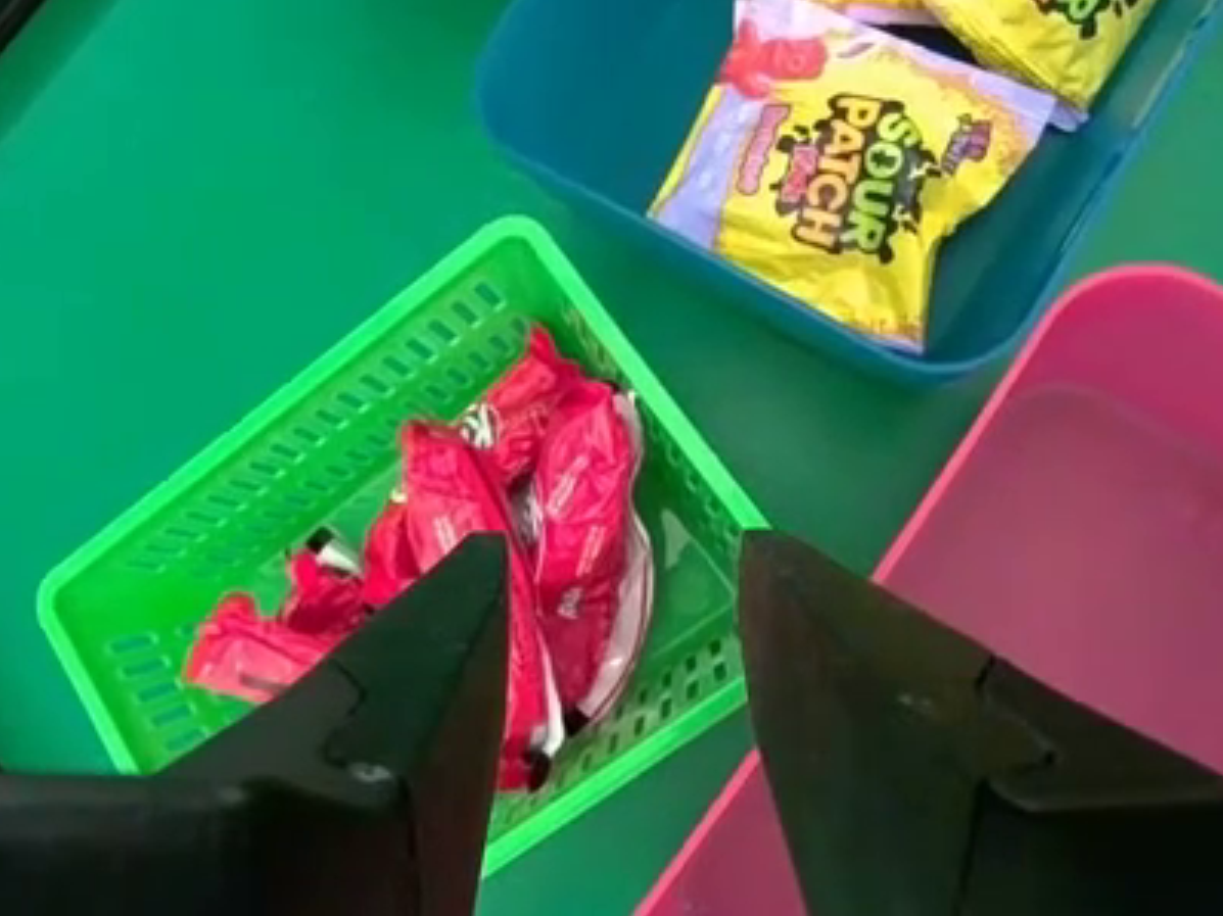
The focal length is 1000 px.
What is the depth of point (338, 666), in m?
0.072
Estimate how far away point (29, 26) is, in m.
0.337
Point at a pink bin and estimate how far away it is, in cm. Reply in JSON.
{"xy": [1184, 531], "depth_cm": 22.7}
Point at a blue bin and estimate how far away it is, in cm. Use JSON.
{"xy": [605, 47], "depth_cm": 25.9}
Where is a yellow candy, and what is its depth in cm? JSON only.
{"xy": [859, 139], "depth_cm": 23.9}
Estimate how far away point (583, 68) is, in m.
0.255
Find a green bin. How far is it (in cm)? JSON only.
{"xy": [292, 473], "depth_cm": 25.3}
